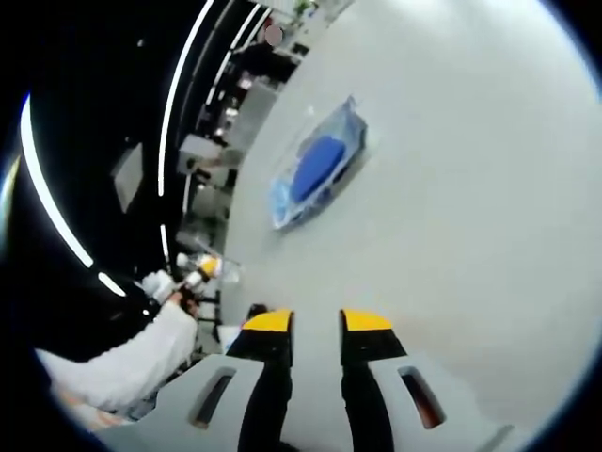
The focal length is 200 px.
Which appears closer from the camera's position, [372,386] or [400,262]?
[372,386]

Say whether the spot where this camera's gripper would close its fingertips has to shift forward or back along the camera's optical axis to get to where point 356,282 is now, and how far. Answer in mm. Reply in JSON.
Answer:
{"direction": "forward", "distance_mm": 37}

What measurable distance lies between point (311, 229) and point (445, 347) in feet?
0.646

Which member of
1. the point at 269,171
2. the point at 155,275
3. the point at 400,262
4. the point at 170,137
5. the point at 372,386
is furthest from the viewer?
the point at 170,137

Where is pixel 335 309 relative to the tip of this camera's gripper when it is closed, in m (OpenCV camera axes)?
(0.011, 0.029, 0.047)

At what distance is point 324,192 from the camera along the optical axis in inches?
8.84

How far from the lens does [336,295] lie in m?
0.180

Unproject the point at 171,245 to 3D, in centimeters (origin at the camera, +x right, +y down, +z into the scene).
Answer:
(-353.4, 62.5, 409.8)

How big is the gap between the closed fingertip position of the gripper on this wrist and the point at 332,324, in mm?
63

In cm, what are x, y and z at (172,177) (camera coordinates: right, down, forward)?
(-332.8, -102.9, 384.1)

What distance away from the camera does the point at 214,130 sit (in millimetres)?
3124

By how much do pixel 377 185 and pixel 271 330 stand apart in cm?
14.4

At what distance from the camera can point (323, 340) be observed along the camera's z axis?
6.88 inches

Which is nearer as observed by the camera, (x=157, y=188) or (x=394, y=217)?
(x=394, y=217)

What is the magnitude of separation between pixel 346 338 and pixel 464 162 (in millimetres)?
129

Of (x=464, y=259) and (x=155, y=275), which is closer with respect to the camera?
(x=464, y=259)

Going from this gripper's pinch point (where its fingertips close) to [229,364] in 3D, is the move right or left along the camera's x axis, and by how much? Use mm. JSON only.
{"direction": "left", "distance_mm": 42}

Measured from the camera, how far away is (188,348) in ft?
0.914

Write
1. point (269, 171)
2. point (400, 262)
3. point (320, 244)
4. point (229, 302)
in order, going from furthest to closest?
point (229, 302) > point (269, 171) > point (320, 244) > point (400, 262)

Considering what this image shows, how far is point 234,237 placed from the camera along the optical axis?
2.311 ft

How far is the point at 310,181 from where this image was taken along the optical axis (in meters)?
0.259

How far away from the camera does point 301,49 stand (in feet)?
6.862

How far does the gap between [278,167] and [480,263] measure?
424mm

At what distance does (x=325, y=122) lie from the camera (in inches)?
10.26

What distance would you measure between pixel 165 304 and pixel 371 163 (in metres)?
0.458

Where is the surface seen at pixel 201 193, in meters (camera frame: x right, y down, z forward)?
(-2.527, -0.621, 4.058)

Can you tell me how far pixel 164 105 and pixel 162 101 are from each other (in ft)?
0.492
